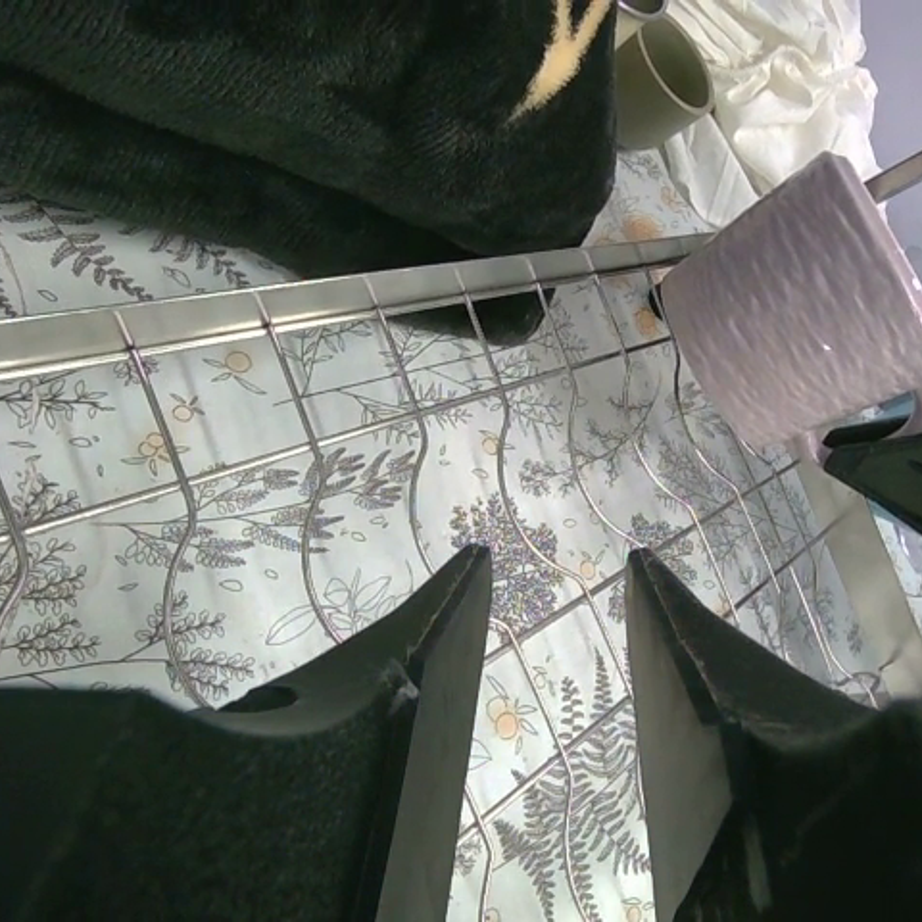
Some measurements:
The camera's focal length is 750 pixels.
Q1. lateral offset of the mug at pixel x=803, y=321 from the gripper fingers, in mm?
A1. right: 94 millimeters

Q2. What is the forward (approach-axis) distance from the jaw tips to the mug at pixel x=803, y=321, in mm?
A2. 144 millimeters

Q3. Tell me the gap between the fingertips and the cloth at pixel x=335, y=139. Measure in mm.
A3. 141 millimeters

